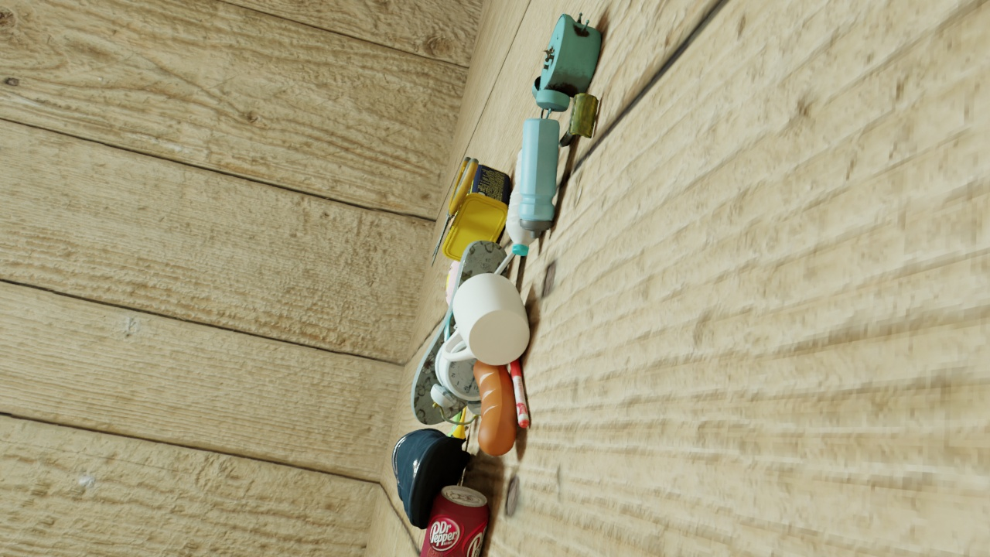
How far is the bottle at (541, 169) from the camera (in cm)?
78.3
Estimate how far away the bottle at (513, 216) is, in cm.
84.5
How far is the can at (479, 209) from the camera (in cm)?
117.0
